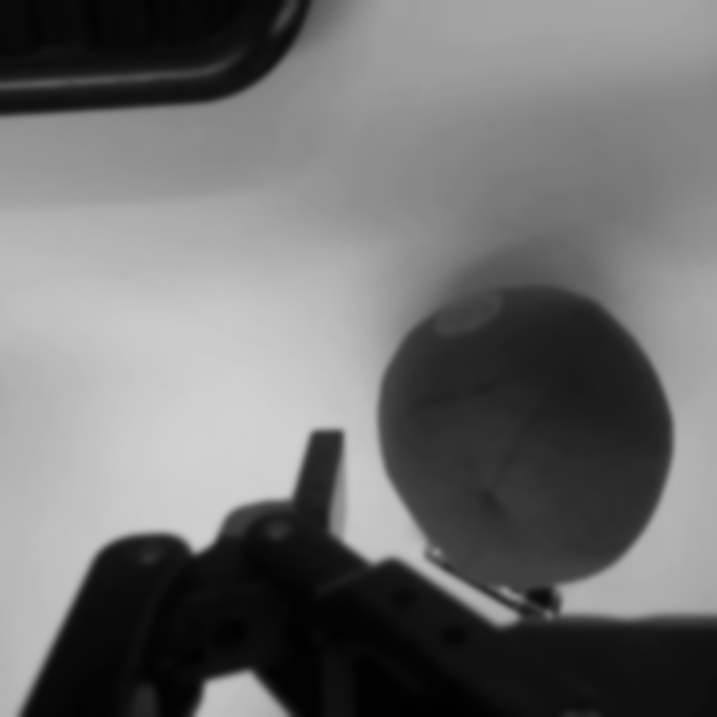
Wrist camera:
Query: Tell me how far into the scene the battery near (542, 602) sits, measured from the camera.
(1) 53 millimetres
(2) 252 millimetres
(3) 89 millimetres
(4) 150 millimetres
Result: 2
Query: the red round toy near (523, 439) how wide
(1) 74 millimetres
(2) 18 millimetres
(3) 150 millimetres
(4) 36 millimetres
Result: 1
